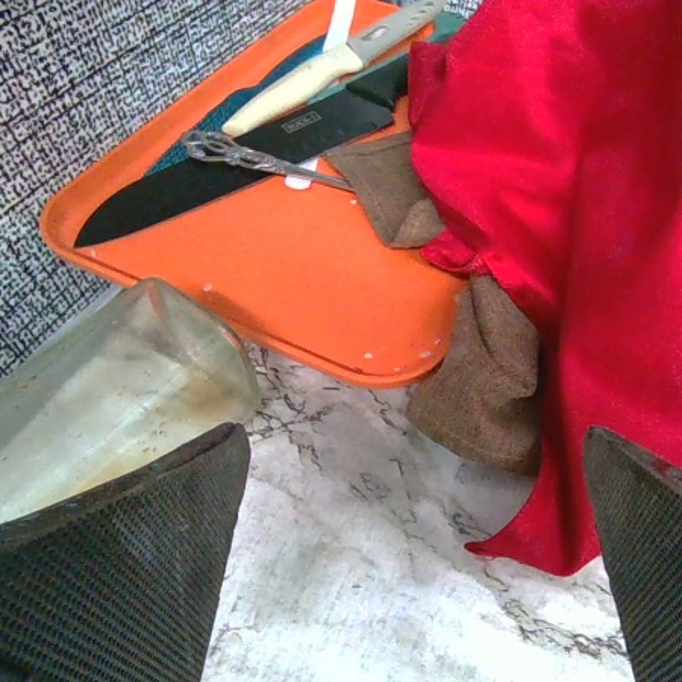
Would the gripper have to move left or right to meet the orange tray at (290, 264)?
left

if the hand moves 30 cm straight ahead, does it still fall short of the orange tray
No

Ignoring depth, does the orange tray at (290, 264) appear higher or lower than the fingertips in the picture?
Higher

